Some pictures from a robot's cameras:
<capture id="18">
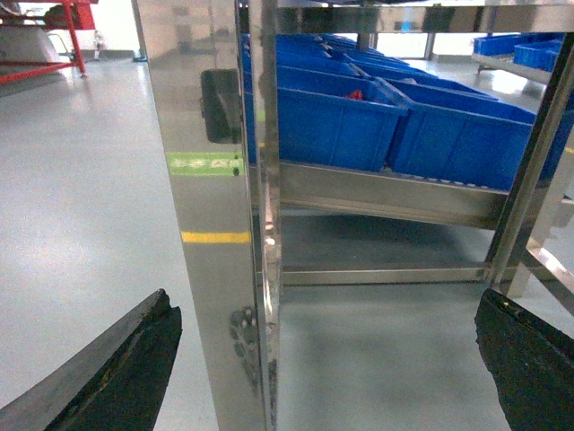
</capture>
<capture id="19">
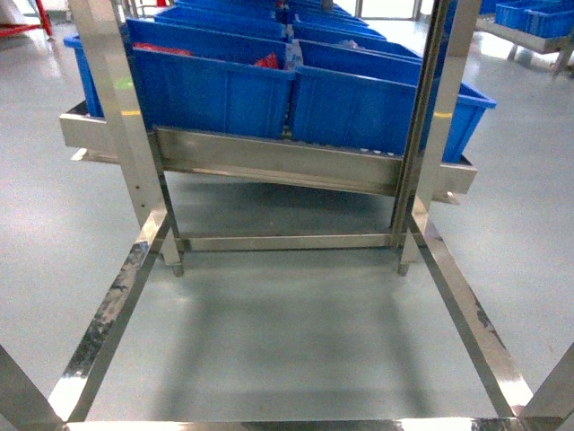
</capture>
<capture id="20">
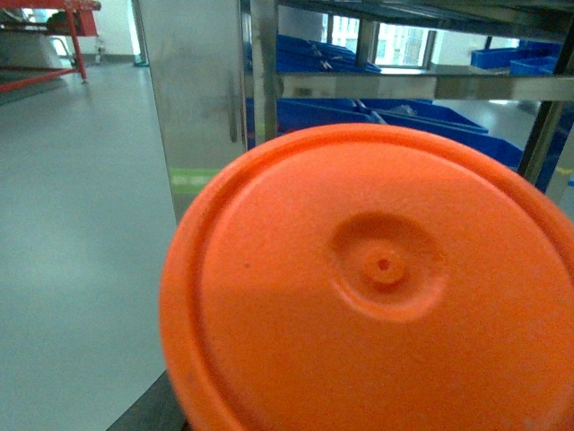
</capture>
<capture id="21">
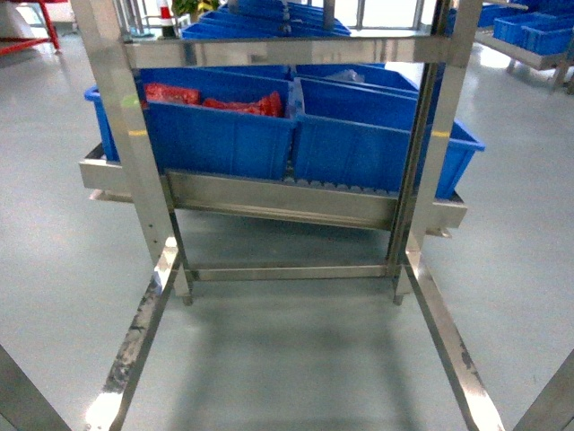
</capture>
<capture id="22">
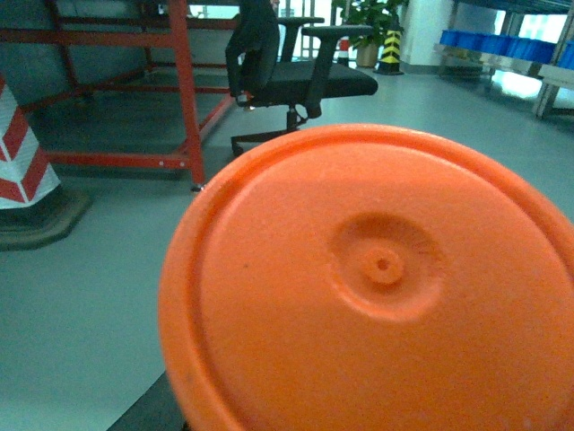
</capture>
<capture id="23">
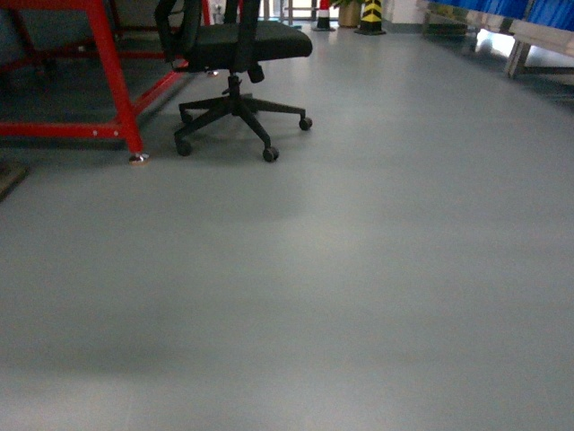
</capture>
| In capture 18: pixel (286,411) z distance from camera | 66 cm |
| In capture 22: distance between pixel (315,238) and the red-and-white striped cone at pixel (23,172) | 121 cm |
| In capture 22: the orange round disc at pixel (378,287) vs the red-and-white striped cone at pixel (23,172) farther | the red-and-white striped cone |
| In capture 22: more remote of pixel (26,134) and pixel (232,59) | pixel (232,59) |
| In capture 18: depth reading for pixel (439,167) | 89 cm |
